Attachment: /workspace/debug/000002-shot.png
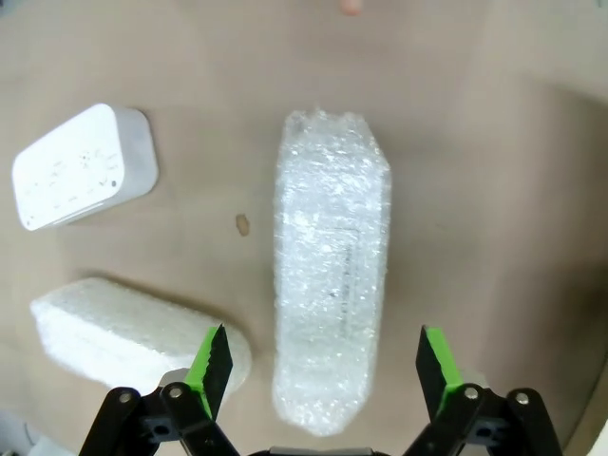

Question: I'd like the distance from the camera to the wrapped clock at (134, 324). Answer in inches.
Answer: 8.1 inches

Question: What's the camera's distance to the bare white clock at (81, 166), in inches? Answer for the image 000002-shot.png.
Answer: 8.2 inches

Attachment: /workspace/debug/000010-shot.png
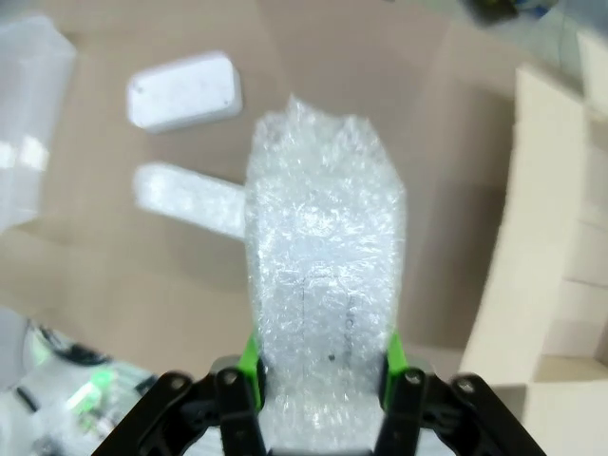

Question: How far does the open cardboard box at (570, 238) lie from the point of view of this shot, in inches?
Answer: 12.1 inches

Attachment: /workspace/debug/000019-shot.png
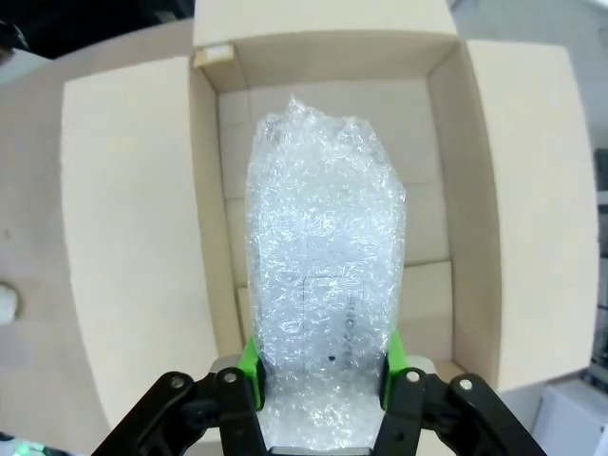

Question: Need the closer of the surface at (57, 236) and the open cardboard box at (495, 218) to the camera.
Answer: the open cardboard box at (495, 218)

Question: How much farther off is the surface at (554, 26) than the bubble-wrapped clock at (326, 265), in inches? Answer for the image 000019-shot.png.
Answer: 27.0 inches

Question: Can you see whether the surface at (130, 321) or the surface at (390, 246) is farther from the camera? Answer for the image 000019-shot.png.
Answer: the surface at (130, 321)

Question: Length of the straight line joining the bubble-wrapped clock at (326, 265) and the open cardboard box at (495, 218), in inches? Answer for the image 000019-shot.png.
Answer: 9.2 inches

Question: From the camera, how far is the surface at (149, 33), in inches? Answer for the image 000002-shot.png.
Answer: 9.1 inches

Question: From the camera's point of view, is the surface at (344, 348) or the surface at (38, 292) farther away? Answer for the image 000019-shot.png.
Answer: the surface at (38, 292)

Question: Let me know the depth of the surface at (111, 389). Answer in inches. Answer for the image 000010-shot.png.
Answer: 23.8 inches

